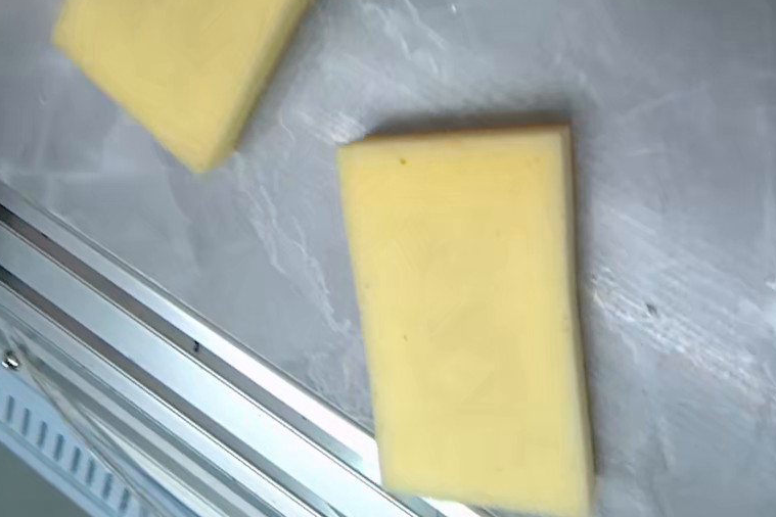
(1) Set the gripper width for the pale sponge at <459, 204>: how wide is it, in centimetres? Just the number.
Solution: 6.9
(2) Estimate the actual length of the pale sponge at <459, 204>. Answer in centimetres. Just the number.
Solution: 11.7
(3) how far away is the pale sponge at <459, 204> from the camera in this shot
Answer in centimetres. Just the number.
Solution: 20.3
